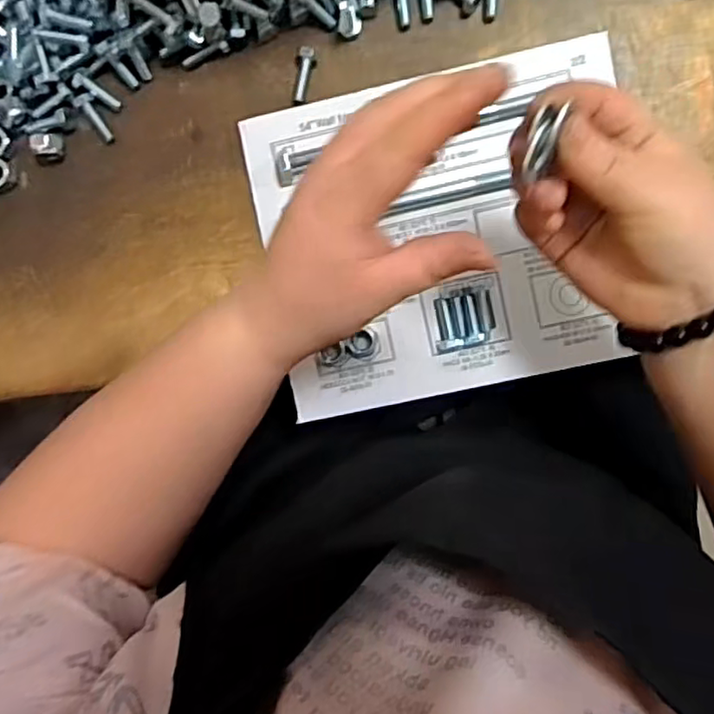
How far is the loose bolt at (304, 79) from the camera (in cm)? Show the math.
Endpoints: (307, 46), (302, 104)
Physical span: about 3.6 cm
Span in the image = sqrt((307 - 302)^2 + (104 - 46)^2) = 58 px
Focal length: about 640 px
Depth = focal length * physical span / span in the image = 640 * 3.6 / 58 = 39.7 cm
